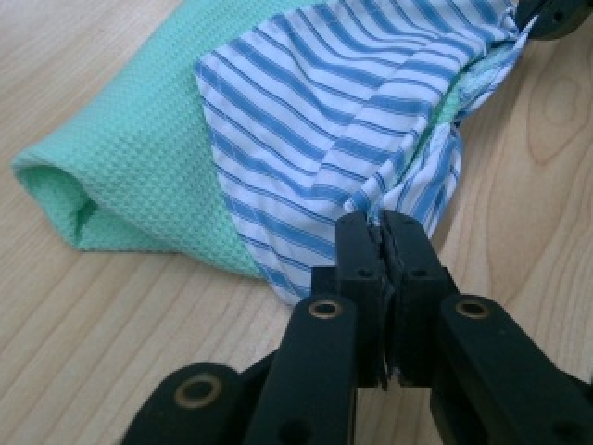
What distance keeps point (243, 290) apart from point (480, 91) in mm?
102

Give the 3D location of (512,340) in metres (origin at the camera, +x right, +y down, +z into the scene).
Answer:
(0.033, 0.018, 0.059)

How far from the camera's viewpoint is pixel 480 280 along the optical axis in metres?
0.120

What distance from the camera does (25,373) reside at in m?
0.130

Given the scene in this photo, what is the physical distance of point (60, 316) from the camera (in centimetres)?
13.6

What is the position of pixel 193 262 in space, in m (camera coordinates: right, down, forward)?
(-0.034, 0.013, 0.138)

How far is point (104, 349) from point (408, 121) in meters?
0.119

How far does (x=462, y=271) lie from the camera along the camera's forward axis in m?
0.123

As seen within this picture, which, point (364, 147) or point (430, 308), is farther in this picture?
point (364, 147)

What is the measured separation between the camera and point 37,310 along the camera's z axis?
13.8cm

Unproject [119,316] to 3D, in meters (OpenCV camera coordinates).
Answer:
(-0.056, 0.030, 0.133)

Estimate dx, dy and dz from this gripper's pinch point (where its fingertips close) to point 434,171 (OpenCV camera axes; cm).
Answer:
(2.0, -2.2, -0.1)

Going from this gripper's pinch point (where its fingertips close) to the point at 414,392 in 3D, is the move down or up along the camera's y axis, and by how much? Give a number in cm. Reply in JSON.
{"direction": "down", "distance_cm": 4.0}

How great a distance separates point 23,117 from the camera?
0.178m

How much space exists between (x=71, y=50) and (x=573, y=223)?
22.0 centimetres

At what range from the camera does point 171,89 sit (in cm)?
14.1

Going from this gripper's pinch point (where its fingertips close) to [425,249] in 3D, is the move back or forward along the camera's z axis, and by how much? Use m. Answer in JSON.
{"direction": "back", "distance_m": 0.030}

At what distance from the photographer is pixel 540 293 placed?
4.56 inches

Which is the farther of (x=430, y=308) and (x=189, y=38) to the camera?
(x=189, y=38)

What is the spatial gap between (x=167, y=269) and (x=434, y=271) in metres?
0.094

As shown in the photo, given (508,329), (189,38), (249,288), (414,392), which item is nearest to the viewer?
(508,329)

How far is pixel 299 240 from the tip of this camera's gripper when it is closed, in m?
0.019

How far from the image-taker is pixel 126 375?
12.5cm

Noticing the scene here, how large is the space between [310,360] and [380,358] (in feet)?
0.089

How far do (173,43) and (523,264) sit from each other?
0.144 m

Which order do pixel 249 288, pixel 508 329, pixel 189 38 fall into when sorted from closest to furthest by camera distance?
pixel 508 329 < pixel 249 288 < pixel 189 38
